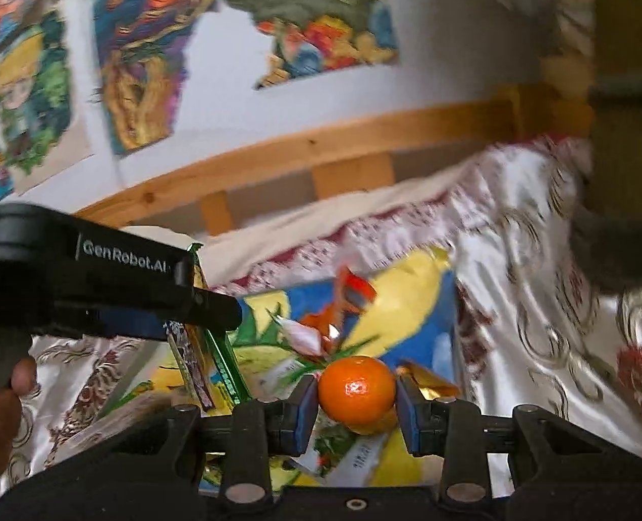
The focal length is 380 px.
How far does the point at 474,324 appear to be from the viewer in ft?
0.910

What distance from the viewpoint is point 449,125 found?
51.9cm

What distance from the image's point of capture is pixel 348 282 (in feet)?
1.205

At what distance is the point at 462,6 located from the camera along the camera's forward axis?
1.606 ft

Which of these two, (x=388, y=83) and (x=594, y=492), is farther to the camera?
(x=388, y=83)

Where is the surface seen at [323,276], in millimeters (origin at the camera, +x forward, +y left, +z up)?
(436, -3, -18)

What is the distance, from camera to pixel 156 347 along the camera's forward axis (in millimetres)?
439

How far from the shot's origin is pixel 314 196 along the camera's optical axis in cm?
58.0

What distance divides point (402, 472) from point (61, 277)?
0.660 ft

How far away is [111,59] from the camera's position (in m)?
0.547

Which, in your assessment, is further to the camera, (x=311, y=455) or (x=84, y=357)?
(x=84, y=357)

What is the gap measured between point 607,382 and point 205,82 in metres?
0.668

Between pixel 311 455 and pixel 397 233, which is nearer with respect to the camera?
pixel 311 455

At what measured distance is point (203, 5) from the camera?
51.4cm

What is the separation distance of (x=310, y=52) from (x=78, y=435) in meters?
0.596

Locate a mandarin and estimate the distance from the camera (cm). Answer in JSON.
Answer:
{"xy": [356, 396], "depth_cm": 12.5}

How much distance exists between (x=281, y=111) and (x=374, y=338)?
41.9 centimetres

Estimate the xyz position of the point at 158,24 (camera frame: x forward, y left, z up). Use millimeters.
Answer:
(525, 295, 419)
